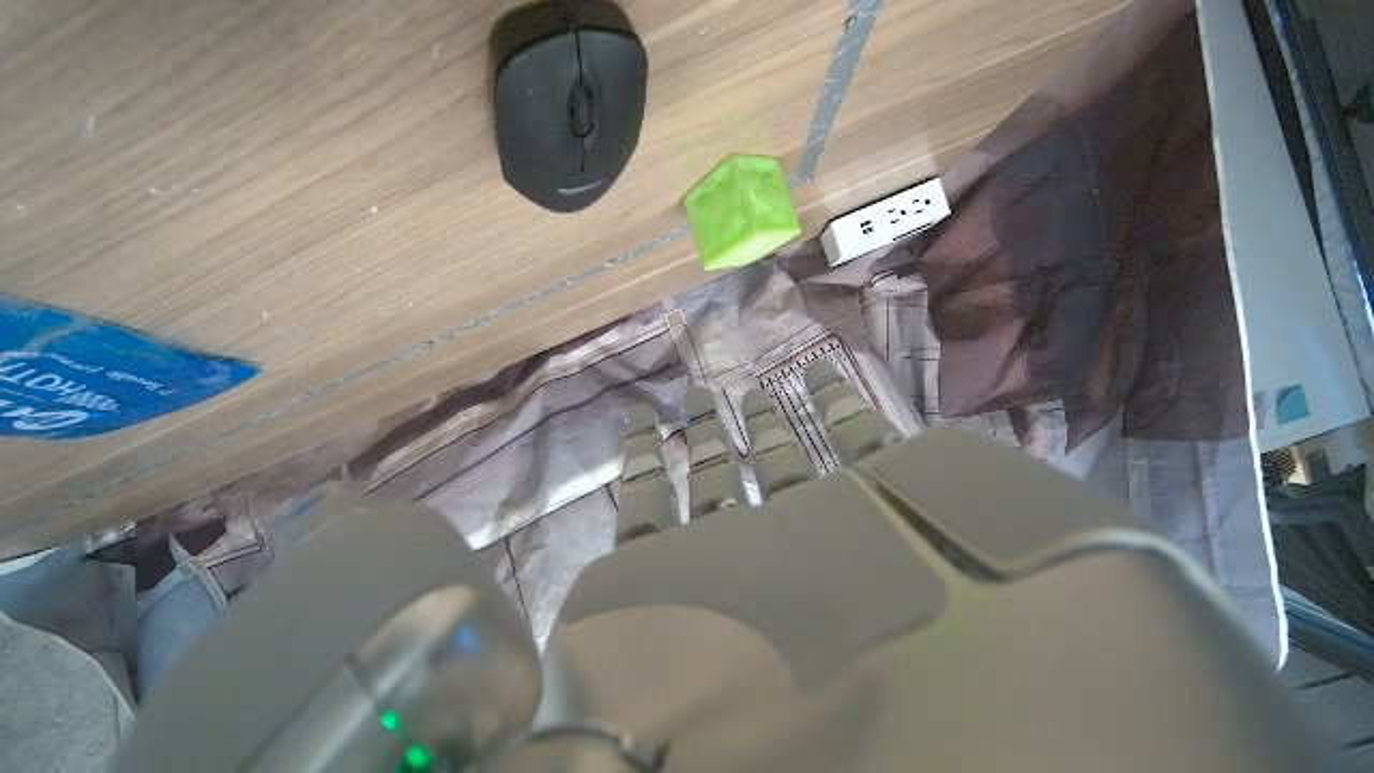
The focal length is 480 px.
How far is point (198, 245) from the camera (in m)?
0.204
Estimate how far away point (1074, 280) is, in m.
0.619
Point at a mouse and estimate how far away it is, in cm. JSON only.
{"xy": [569, 61], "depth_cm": 15.7}
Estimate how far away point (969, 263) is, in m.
0.661
